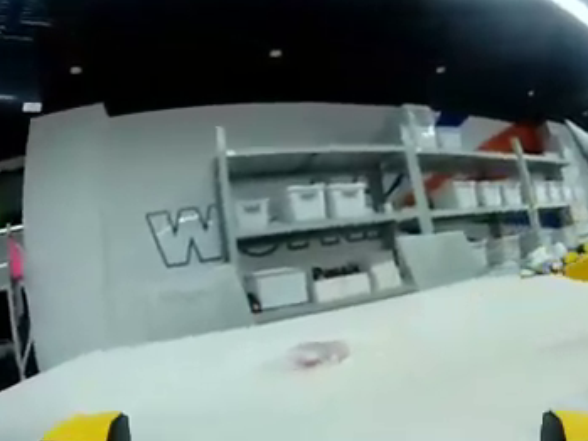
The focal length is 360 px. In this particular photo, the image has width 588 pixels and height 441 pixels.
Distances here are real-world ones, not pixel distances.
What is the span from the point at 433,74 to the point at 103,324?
3896 mm

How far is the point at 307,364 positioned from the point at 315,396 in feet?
0.509

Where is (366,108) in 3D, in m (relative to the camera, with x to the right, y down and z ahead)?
(0.747, -1.220, 3.669)

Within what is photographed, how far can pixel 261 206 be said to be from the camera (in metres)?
2.592

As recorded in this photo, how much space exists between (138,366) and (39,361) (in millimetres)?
2522

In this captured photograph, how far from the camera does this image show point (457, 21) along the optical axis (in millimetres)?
2687

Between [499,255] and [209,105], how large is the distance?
3076mm

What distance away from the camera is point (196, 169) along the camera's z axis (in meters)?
3.014

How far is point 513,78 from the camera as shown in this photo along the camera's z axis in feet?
10.999

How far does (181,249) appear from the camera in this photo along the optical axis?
2.774 meters

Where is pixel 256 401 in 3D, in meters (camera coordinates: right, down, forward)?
(-0.046, 0.200, 0.362)

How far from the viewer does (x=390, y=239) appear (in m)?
2.994

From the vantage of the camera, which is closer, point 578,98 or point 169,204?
point 169,204

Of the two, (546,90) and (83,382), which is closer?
(83,382)

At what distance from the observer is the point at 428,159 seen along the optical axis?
295.3 cm

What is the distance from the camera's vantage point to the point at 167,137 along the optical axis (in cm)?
303.8

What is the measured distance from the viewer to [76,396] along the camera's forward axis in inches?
16.83

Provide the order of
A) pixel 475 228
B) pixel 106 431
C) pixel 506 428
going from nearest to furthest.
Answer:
pixel 106 431, pixel 506 428, pixel 475 228

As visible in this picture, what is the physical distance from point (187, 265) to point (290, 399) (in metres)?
2.552

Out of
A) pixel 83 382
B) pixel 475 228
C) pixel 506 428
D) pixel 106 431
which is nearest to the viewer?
pixel 106 431

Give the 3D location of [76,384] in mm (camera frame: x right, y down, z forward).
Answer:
(-400, 272, 504)

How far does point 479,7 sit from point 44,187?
13.611 feet
